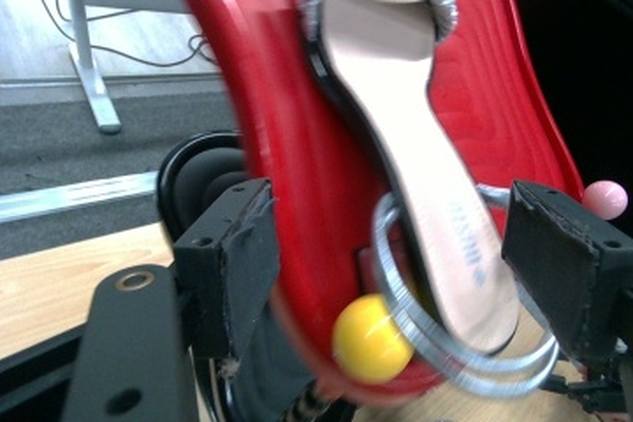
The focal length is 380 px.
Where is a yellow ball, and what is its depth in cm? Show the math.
Pixel: (373, 352)
Opposite edges: (347, 307), (389, 380)
Size in pixels = √((389 − 347)² + (380 − 307)²) = 84 px
Physical size ≈ 3.1 cm
Depth = focal length × physical size ÷ size in pixels = 380 × 3.1 ÷ 84 = 14.0 cm
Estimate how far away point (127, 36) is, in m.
1.709
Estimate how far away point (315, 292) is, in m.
0.163
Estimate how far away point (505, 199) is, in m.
0.184
